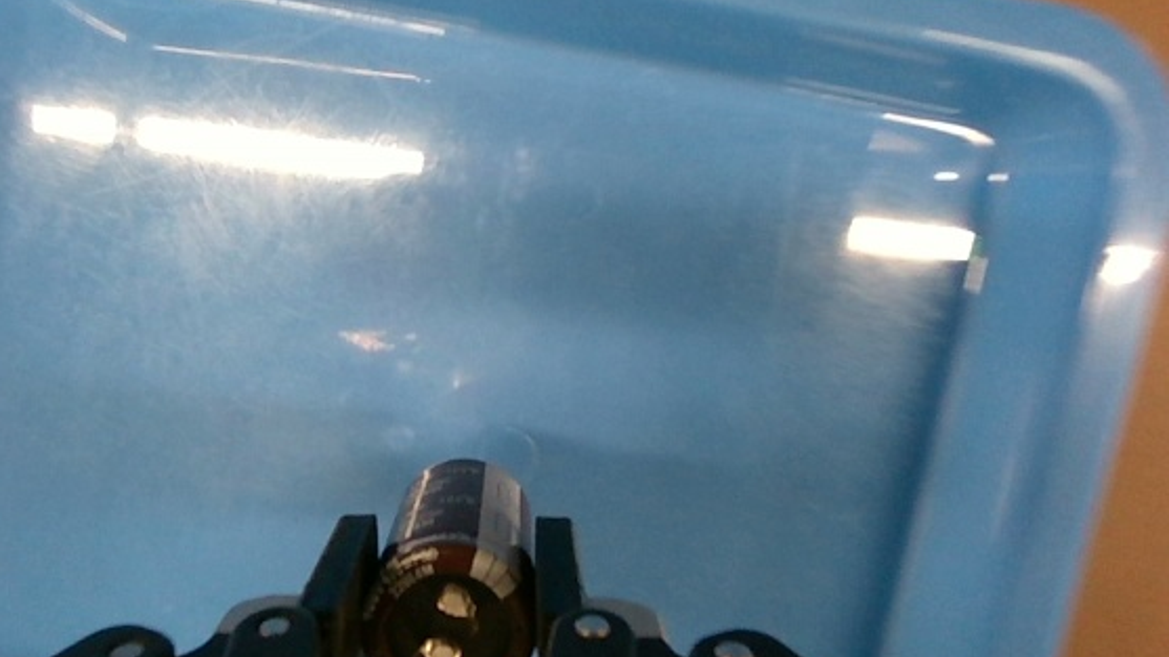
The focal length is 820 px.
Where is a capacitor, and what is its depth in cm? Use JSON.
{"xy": [448, 613], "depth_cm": 13.2}
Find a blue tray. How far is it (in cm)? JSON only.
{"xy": [261, 187], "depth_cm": 20.9}
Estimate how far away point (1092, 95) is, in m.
0.184
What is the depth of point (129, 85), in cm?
20.6
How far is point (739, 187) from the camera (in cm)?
20.9
